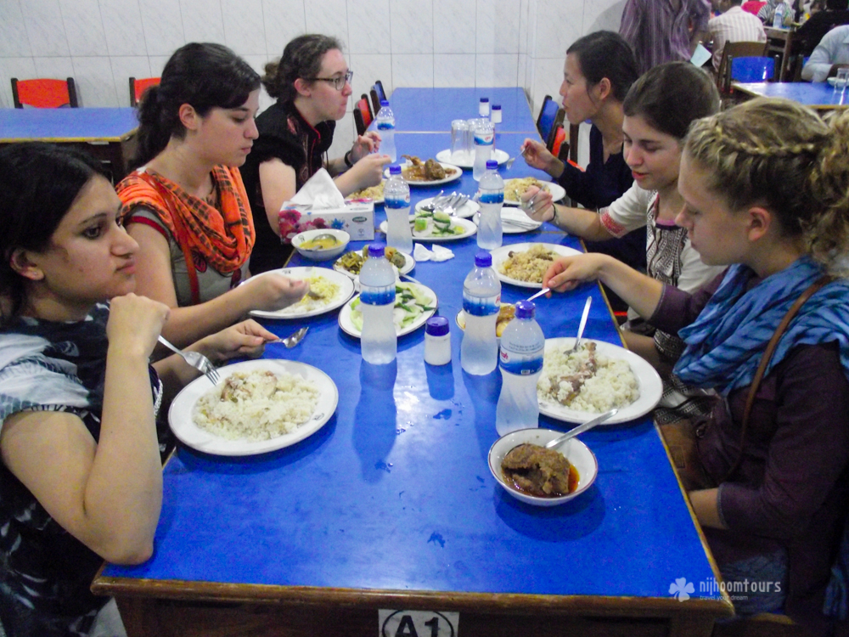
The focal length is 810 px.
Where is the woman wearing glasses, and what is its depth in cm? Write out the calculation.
Location: (303, 139)
Endpoints: (269, 268), (328, 37)
Size in pixels = sqrt((328 - 269)^2 + (268 - 37)^2) = 238 px
True size ≈ 66.0 cm
Distance from the camera = focal length * true size / size in pixels = 810 * 66.0 / 238 = 224.6 cm
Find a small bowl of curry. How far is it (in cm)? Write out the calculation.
Location: (542, 466)
Endpoints: (489, 458), (595, 476)
Size in pixels = sqrt((595 - 489)^2 + (476 - 458)^2) = 108 px
True size ≈ 14.9 cm
Distance from the camera = focal length * true size / size in pixels = 810 * 14.9 / 108 = 111.8 cm
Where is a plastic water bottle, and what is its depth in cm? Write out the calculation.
Location: (519, 372)
Endpoints: (514, 430), (525, 301)
Size in pixels = sqrt((525 - 514)^2 + (430 - 301)^2) = 129 px
True size ≈ 19.4 cm
Distance from the camera = focal length * true size / size in pixels = 810 * 19.4 / 129 = 121.8 cm
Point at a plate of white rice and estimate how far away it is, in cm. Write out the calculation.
Location: (253, 408)
Endpoints: (170, 423), (338, 392)
Size in pixels = sqrt((338 - 170)^2 + (423 - 392)^2) = 171 px
True size ≈ 26.4 cm
Distance from the camera = focal length * true size / size in pixels = 810 * 26.4 / 171 = 125.1 cm
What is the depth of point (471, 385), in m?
1.35
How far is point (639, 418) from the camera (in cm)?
124.5
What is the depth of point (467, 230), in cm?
200.8
